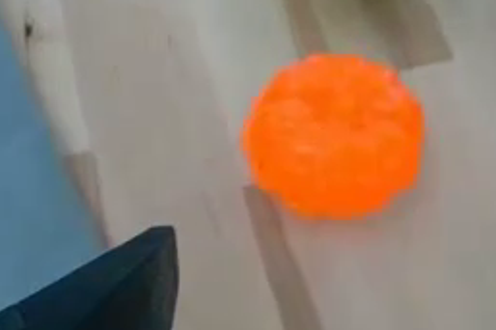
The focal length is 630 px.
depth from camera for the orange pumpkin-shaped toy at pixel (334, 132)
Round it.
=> 17 centimetres
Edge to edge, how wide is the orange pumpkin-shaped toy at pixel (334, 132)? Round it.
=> 5 centimetres
